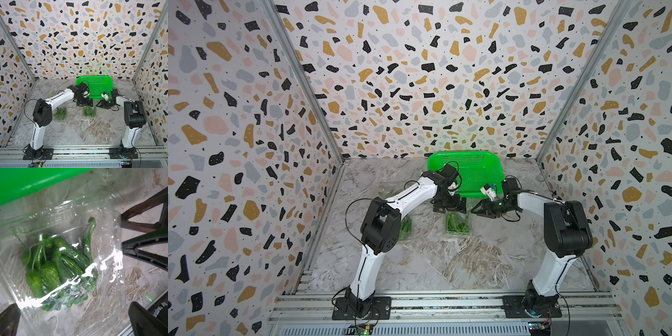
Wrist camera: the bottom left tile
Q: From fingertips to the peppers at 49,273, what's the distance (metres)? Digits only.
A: 0.062
